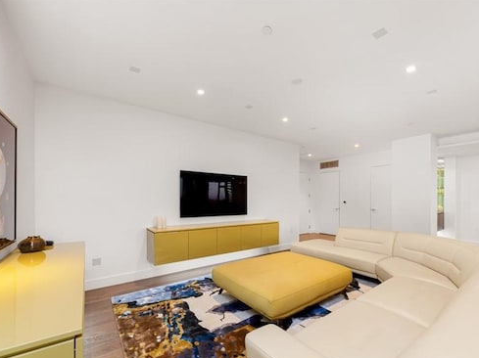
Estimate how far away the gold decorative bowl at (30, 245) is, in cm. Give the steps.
Edges: (17, 246), (46, 242)
Physical size ~ 25.1 cm
Size in the image = sqrt((46 - 17)**2 + (246 - 242)**2) = 29 px
Focal length ~ 230 px
Distance from the camera = focal length * physical size / size in the image = 230 * 25.1 / 29 = 199.1 cm
